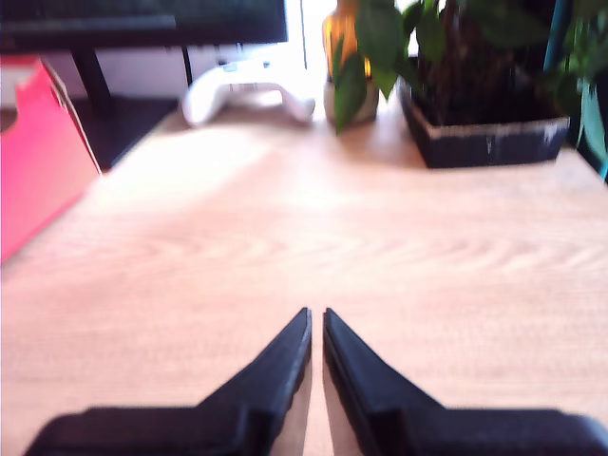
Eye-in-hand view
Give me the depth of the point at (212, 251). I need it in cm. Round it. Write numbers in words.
Thirty-three centimetres.
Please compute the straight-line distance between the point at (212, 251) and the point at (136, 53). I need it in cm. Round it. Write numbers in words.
Thirty-six centimetres.
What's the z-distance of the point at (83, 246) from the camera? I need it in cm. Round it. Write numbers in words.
Thirty-four centimetres.
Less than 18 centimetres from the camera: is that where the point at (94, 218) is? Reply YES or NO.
NO.
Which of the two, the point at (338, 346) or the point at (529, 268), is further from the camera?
The point at (529, 268).
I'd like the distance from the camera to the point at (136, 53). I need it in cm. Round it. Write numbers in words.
Fifty-five centimetres.
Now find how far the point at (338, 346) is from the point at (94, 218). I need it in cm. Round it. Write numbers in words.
Thirty-three centimetres.
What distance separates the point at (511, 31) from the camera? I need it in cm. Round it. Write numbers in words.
Thirty-five centimetres.
